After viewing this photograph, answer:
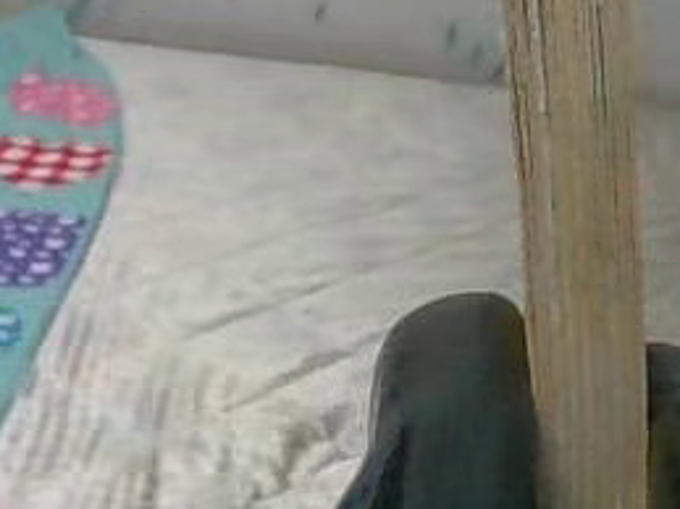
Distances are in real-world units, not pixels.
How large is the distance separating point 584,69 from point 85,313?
2.734ft

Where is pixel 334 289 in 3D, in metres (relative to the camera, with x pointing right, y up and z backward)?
(-0.002, -0.031, -0.945)

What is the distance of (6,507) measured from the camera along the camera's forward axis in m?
0.677

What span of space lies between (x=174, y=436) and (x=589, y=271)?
0.698 meters

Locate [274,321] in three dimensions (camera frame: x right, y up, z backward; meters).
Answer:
(-0.051, -0.055, -0.889)

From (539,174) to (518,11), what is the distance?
1.2cm

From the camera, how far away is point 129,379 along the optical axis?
803 millimetres

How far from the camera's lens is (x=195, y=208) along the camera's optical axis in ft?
3.485

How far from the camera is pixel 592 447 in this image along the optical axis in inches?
2.75

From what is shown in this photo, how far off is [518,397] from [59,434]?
27.75 inches

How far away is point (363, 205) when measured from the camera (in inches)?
43.31

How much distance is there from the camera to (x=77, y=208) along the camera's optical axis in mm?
1034

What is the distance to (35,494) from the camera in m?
0.688

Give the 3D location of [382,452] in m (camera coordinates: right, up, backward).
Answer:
(0.003, -0.014, -0.074)

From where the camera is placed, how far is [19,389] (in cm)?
78.2

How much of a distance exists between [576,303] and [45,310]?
2.752 ft

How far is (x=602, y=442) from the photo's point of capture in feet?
0.229
